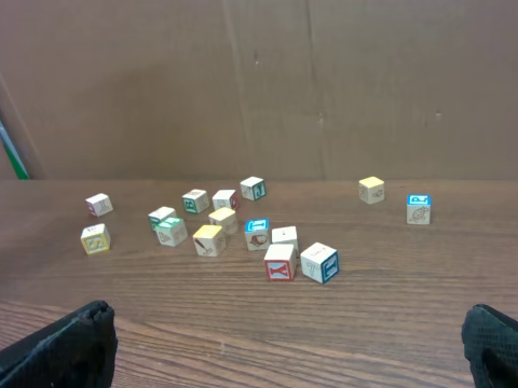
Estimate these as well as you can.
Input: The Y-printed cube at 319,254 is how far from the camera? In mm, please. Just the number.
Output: 388
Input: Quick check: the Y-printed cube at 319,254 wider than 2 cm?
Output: Yep
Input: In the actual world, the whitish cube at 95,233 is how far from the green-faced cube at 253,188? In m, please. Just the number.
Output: 0.246
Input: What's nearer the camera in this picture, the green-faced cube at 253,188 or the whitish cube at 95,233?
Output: whitish cube
